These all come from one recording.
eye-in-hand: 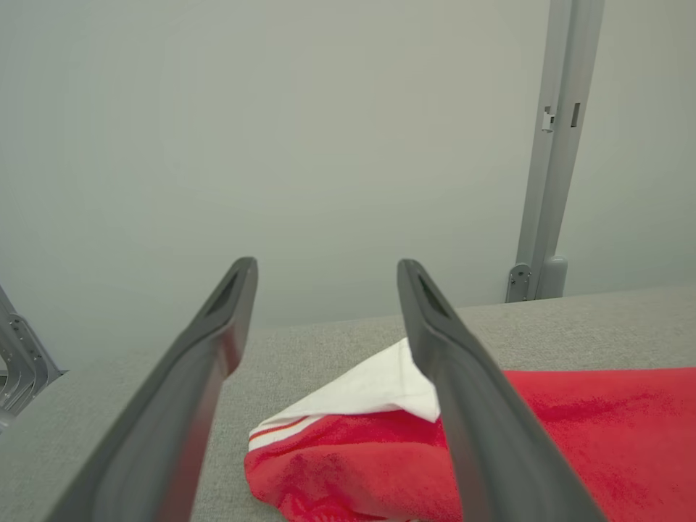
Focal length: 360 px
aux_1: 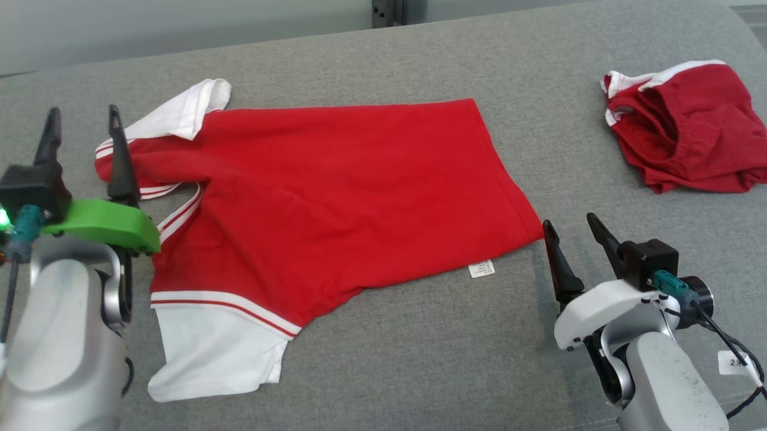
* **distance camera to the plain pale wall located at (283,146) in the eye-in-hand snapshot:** 52.3 cm.
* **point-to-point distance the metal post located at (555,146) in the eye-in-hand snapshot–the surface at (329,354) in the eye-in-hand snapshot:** 48.9 cm.
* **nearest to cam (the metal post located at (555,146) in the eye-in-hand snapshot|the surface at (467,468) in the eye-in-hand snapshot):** The surface at (467,468) in the eye-in-hand snapshot.
